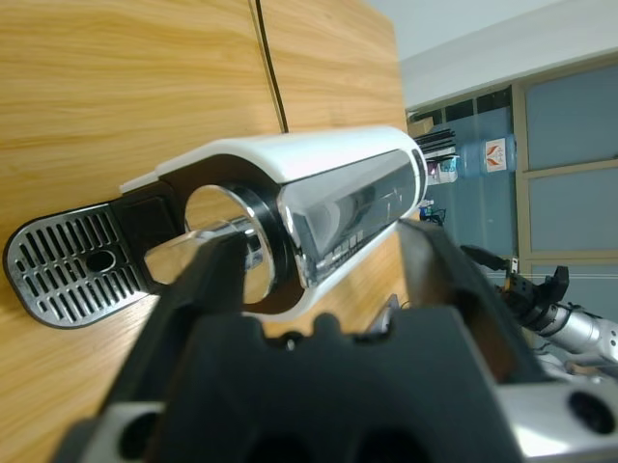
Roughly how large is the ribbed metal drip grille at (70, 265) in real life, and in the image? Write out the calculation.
True span ~ 8.2 cm
Opposite edges: (48, 217), (95, 320)
Apparent span = sqrt((95 - 48)**2 + (320 - 217)**2) = 113 px
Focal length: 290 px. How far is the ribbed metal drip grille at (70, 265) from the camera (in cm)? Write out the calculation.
Distance from the camera = focal length * true span / apparent span = 290 * 8.2 / 113 = 21.0 cm
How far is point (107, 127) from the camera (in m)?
0.25
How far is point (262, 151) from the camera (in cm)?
13.3
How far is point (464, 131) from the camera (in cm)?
261.4
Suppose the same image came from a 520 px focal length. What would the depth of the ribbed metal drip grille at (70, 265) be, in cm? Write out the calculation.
Distance from the camera = focal length * true span / apparent span = 520 * 8.2 / 113 = 37.7 cm
